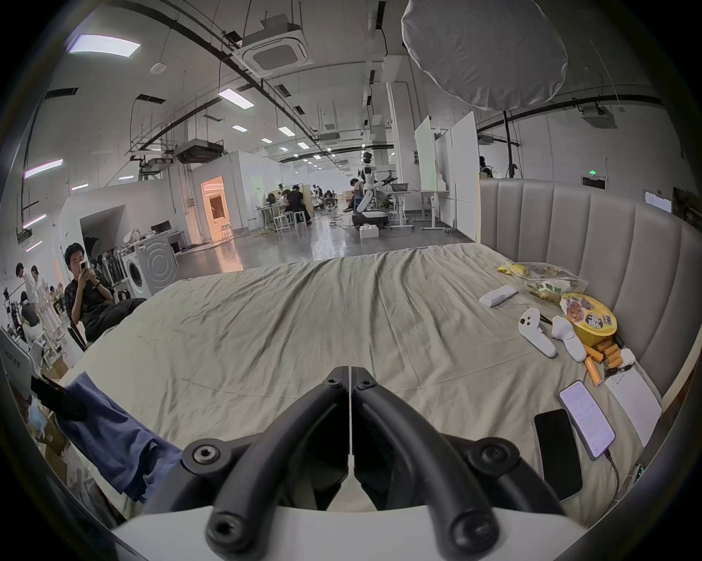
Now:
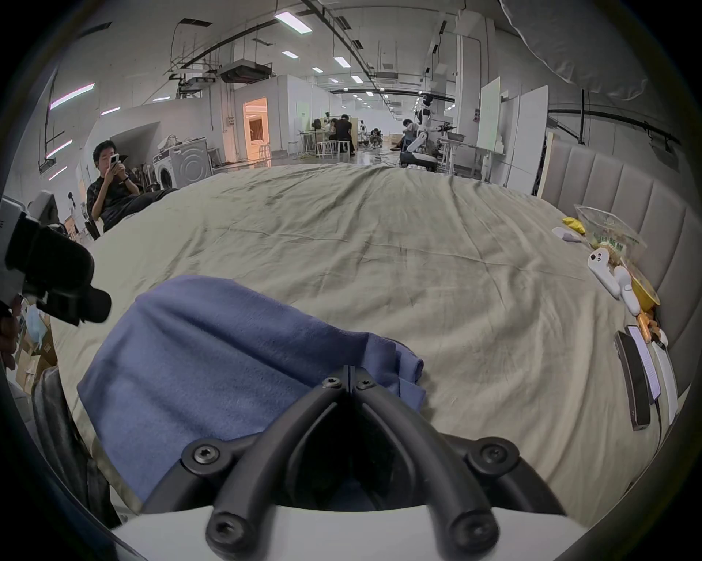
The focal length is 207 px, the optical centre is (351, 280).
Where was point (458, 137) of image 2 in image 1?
[402, 187]
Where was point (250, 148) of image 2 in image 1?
[213, 228]
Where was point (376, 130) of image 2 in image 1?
[329, 192]
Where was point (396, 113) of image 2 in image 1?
[345, 170]
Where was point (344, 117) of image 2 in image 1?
[296, 188]
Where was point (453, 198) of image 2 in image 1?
[373, 302]
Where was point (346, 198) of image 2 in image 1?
[275, 335]
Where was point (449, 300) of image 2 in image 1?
hidden
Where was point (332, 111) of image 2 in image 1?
[285, 180]
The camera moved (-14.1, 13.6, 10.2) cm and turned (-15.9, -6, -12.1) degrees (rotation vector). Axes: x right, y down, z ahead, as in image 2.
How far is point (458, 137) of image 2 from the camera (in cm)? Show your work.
In image 1: (402, 187)
Lens distortion: too large to triangulate
Estimated depth ≈ 285.2 cm
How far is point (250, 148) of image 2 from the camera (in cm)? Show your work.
In image 1: (213, 228)
Lens distortion: too large to triangulate
Estimated depth ≈ 578.4 cm
